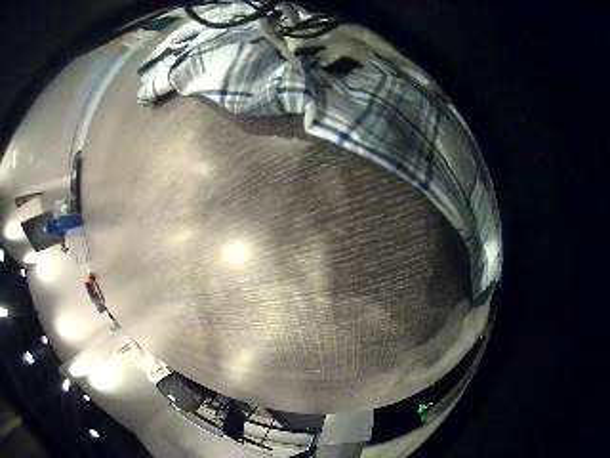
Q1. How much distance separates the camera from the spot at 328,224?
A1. Around 5.3 cm.

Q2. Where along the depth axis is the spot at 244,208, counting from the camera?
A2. Around 6.7 cm.

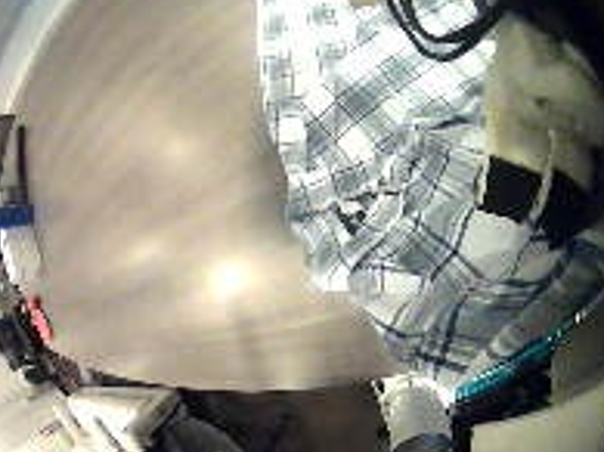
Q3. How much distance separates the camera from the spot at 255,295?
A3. Around 29.5 cm.

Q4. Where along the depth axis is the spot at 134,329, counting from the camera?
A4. Around 35.4 cm.

